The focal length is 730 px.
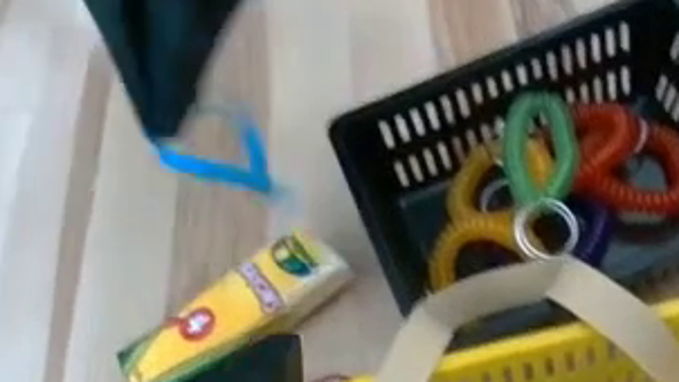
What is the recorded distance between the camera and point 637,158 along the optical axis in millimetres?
310

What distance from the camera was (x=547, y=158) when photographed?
28.9cm

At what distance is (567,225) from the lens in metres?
0.272

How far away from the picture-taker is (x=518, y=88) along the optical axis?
0.307 m

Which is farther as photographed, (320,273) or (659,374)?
(320,273)

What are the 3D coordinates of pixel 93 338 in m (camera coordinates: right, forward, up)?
(-0.107, 0.337, -0.066)

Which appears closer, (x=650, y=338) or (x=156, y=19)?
(x=650, y=338)

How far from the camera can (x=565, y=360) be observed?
23.0cm

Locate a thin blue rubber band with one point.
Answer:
(228, 171)

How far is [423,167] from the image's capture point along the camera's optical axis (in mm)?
323

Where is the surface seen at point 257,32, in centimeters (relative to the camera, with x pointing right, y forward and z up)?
(-4.3, 42.1, 8.7)

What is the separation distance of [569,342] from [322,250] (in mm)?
120

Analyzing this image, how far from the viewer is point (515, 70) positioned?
0.302 meters

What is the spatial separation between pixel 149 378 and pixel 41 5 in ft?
0.933

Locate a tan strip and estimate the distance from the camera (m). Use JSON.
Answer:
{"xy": [466, 297], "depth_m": 0.244}

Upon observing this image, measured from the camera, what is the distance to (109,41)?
0.919 feet

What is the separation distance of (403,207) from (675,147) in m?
0.121

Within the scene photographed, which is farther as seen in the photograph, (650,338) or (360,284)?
(360,284)

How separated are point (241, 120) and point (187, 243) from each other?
73mm
